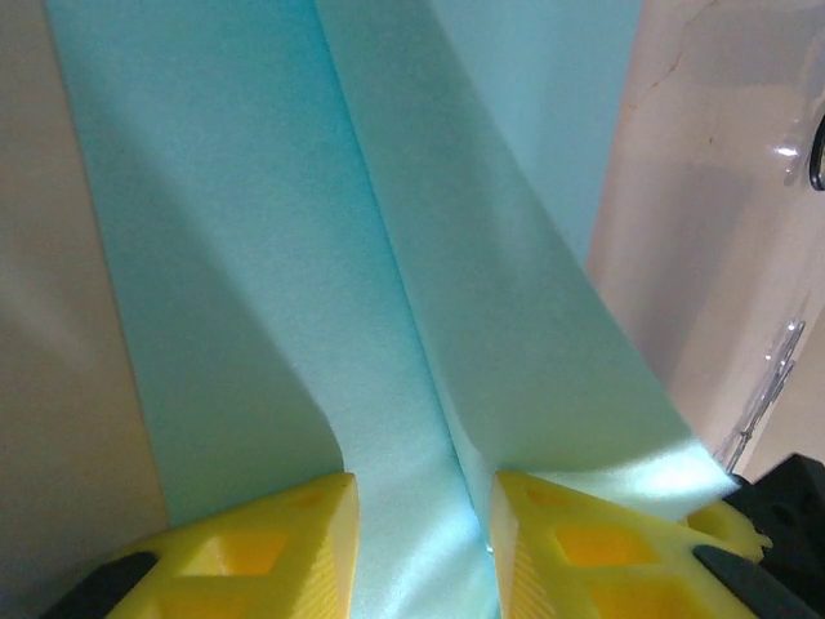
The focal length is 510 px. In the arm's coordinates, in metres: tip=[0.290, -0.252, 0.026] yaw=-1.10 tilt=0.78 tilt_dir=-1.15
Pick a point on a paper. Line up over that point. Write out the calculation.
Paper: pixel (388, 258)
Spot straight below the gripper: (393, 475)
Gap right in the image ≈ 0.001 m
Gap up in the image ≈ 0.044 m
Image right, in the arm's axes = (cos(yaw), sin(yaw)) = (cos(-1.10), sin(-1.10)) = (0.454, -0.891)
Image up, in the arm's axes = (-sin(yaw), cos(yaw)) = (0.891, 0.454)
Move = gap right × image right + gap up × image up = 0.001 × (0.454, -0.891) + 0.044 × (0.891, 0.454) = (0.040, 0.019) m
Goal = tip + move = (0.290, -0.252) + (0.040, 0.019) = (0.330, -0.233) m
Distance to move = √(0.040² + 0.019²) = 0.044 m
Already lined up (within 0.02 m)? 0.044 ≥ 0.02, so no
